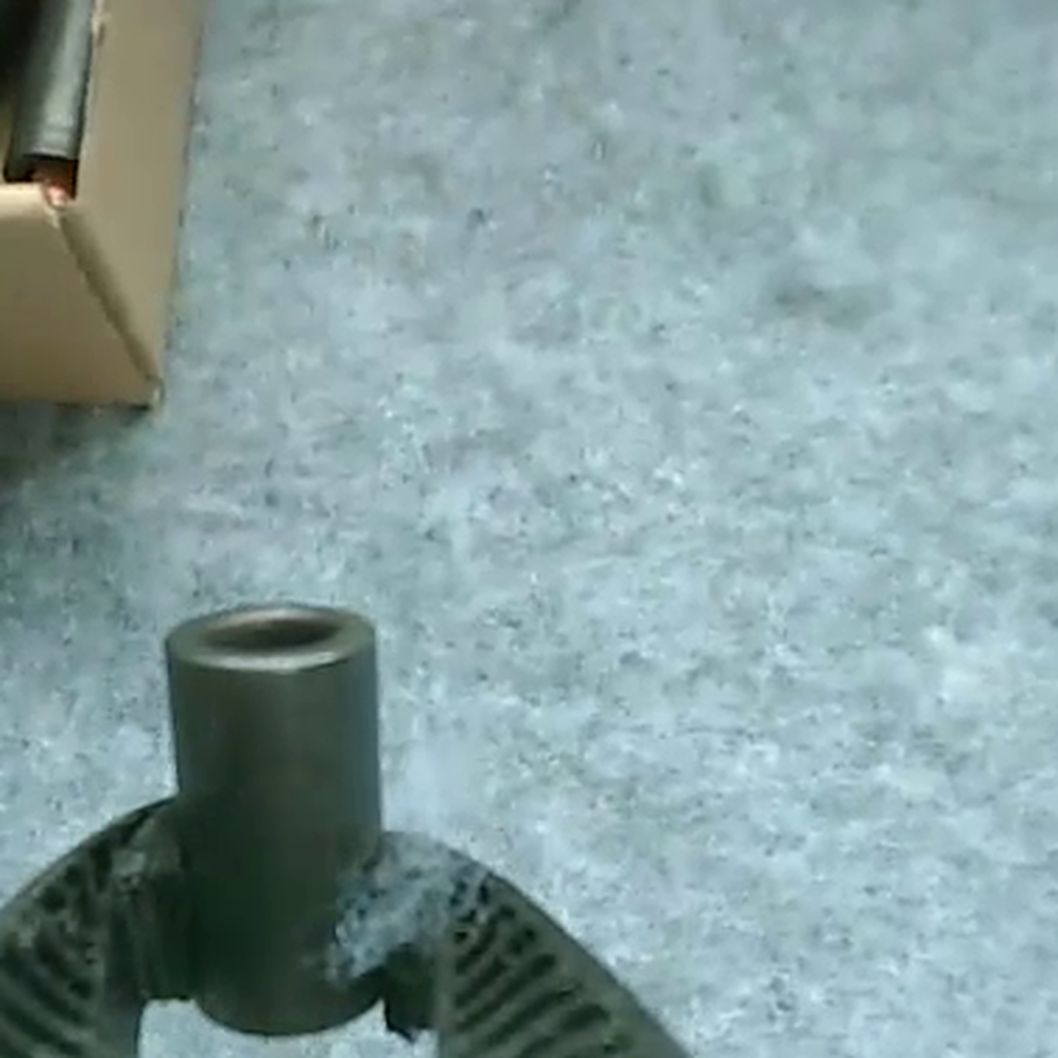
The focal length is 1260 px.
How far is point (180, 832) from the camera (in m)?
0.115
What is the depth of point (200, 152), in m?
0.206
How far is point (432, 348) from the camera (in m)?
0.192
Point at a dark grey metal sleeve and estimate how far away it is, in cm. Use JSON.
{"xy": [270, 684], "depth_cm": 10.6}
